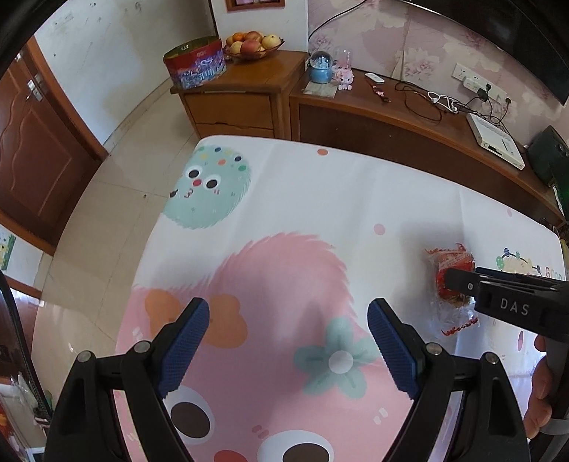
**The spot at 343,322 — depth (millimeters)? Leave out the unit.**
176

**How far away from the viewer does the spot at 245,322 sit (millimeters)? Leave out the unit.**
181

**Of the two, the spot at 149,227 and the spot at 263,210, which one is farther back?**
spot at 149,227

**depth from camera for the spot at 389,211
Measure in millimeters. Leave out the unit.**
218

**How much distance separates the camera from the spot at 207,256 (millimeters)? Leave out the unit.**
209

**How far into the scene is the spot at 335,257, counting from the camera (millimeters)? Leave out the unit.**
201

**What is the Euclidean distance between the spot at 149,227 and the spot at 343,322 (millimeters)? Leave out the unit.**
1117

